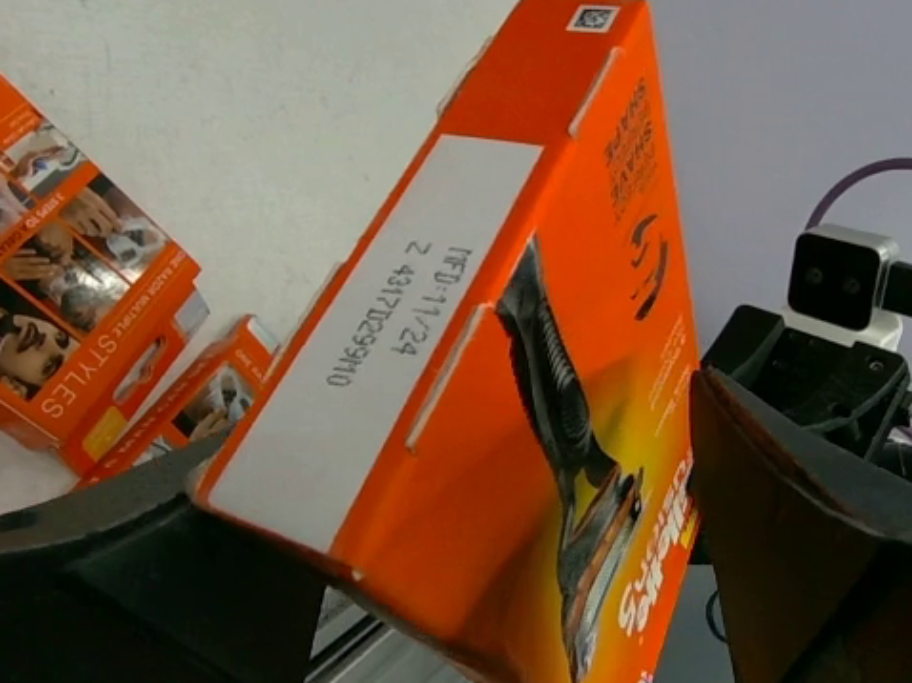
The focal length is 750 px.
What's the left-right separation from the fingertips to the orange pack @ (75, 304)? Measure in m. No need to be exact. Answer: Left 0.18 meters.
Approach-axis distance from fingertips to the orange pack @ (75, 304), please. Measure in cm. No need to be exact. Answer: Around 10 centimeters.
